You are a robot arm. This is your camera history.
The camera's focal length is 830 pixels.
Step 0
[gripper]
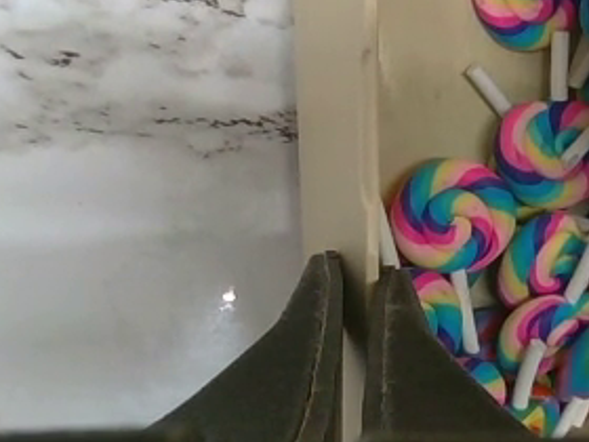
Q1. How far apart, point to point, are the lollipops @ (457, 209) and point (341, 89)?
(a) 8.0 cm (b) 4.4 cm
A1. b

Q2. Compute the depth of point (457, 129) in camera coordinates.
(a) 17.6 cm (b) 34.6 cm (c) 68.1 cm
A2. a

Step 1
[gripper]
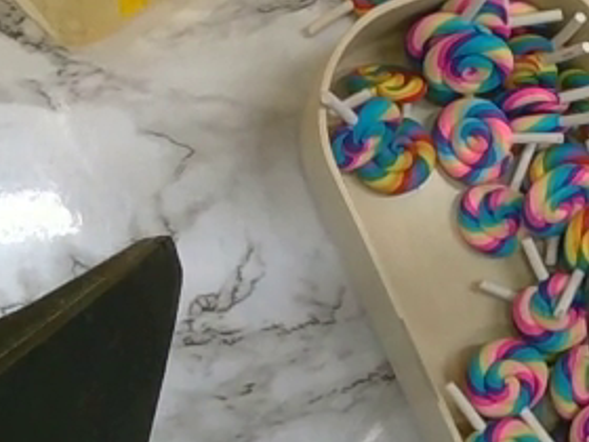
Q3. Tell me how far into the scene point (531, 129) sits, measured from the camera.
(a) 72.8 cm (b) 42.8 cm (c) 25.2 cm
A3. c

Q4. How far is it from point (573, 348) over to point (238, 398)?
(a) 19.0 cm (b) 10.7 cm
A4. b

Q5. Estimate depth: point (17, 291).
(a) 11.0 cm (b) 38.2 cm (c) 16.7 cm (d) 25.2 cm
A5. d

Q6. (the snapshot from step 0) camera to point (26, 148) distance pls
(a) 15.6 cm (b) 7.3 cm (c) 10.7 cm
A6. a

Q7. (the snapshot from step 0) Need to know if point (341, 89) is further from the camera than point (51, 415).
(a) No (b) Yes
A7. a

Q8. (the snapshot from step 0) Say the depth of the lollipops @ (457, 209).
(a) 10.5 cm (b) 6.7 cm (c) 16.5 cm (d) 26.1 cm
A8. c

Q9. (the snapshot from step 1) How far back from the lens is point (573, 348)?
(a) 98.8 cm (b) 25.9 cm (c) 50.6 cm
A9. b

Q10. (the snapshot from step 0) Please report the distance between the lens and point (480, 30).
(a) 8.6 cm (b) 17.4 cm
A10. b

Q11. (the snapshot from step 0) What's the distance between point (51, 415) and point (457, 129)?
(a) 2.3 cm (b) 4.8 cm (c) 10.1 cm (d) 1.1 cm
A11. c

